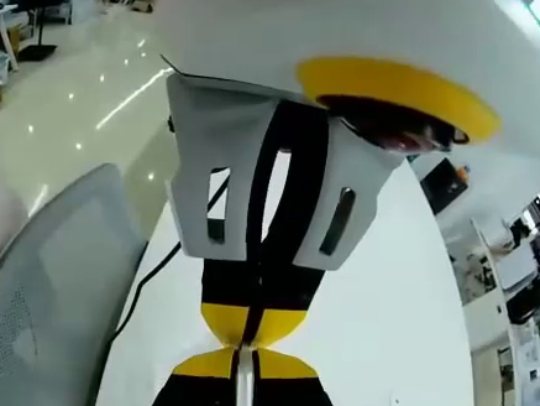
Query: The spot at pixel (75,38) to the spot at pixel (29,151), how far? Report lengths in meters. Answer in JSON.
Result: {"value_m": 2.50}
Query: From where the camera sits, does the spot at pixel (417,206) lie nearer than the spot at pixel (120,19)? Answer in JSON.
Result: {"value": true}
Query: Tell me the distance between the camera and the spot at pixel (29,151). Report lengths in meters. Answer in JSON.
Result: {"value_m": 1.27}
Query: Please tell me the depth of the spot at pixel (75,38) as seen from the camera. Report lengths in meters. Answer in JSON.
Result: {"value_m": 2.41}
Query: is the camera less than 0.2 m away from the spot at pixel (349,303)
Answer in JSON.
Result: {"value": false}
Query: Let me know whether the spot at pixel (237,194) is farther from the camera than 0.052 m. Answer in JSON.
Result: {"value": true}
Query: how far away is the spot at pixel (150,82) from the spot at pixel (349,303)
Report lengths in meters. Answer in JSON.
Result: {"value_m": 2.90}
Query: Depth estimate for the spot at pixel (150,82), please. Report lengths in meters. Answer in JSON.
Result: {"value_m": 2.47}
